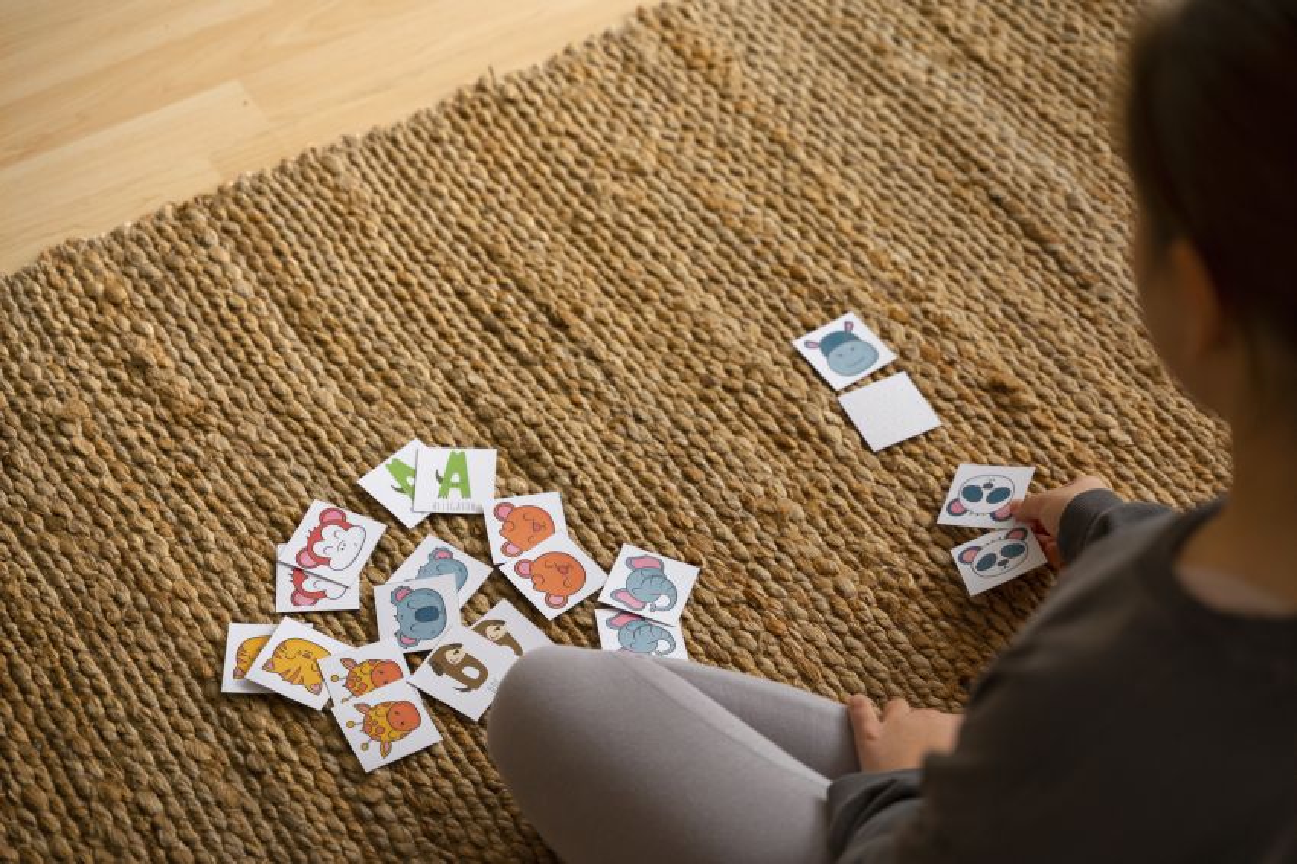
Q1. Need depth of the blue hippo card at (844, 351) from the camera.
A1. 1665 millimeters.

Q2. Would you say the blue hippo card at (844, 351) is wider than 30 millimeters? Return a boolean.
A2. True

